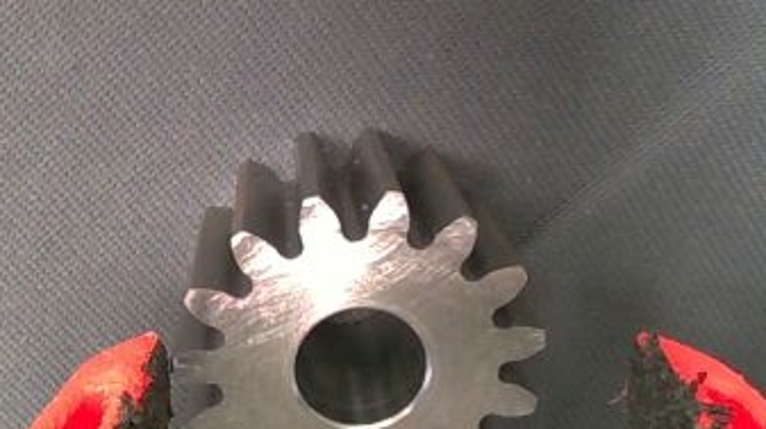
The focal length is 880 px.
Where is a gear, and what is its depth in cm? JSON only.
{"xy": [357, 359], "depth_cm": 10.3}
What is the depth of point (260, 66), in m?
0.11
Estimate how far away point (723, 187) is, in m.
0.12
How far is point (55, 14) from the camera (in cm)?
10.7
